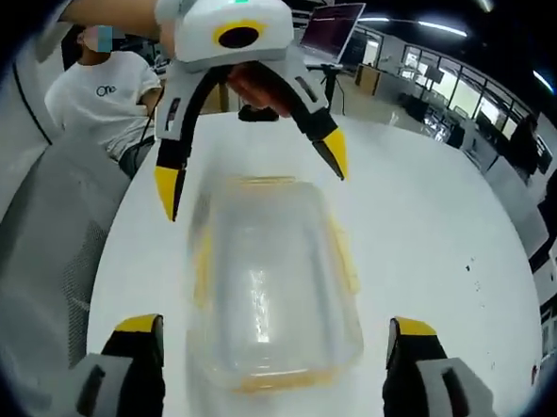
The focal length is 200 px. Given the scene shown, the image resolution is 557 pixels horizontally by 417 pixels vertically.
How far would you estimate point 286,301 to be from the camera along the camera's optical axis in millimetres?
189

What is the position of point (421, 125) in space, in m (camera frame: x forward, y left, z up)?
(3.078, -2.977, 1.777)

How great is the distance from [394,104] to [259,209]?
5029 mm

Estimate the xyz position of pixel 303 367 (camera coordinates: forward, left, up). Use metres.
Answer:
(0.140, -0.024, -0.147)

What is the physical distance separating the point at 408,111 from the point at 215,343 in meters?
5.155

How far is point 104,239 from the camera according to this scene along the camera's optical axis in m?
0.222

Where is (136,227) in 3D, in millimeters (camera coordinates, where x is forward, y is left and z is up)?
(231, 203, -24)

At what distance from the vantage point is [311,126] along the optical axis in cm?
15.9

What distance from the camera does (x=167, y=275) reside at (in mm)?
194

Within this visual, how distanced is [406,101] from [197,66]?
5129 millimetres

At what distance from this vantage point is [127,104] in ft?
1.819

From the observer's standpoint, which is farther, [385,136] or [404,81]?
[404,81]

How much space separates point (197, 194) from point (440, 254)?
15.76 inches

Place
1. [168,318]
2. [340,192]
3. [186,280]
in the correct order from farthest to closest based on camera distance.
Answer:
[340,192], [186,280], [168,318]

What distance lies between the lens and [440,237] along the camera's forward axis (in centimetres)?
26.2

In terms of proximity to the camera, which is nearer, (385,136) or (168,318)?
(168,318)

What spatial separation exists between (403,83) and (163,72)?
188.14 inches

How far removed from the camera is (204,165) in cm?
32.5

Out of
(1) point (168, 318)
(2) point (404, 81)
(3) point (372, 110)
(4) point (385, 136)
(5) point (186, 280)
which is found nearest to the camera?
(1) point (168, 318)

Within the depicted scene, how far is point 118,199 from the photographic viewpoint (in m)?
0.265

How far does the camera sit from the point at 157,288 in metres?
0.182

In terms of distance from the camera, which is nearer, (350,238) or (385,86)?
(350,238)

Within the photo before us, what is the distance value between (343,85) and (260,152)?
4854 millimetres
